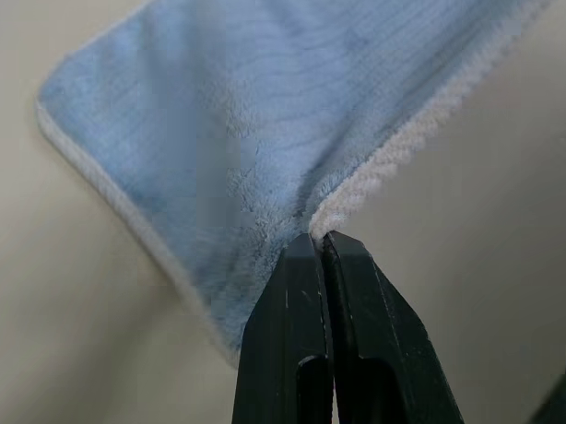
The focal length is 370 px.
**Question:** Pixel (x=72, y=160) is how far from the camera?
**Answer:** 7.1 inches

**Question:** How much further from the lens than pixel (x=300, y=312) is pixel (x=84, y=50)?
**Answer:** 5.5 inches

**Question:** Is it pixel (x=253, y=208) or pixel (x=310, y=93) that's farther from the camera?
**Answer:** Pixel (x=310, y=93)

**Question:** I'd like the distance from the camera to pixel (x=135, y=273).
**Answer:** 6.2 inches

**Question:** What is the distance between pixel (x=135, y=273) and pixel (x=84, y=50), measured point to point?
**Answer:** 5.4 inches

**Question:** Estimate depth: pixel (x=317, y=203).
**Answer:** 3.7 inches

